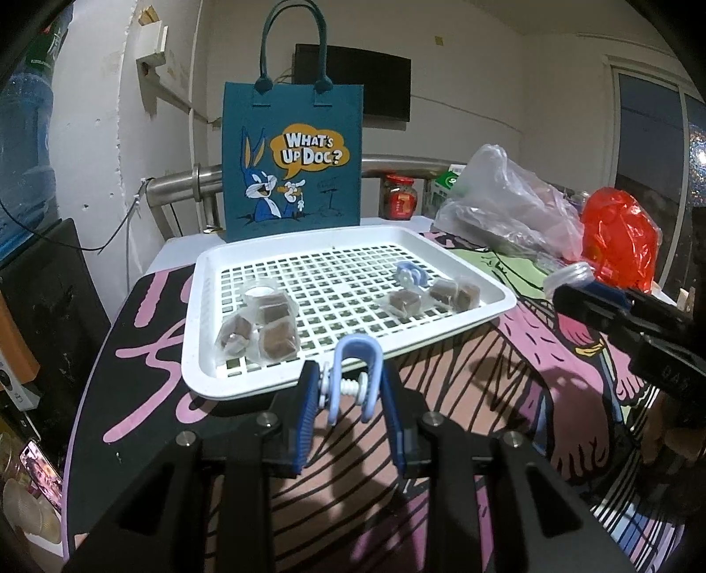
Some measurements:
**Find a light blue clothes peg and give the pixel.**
(x=375, y=367)

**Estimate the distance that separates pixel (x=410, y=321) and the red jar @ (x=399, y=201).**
410 mm

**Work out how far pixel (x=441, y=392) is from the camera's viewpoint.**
196 mm

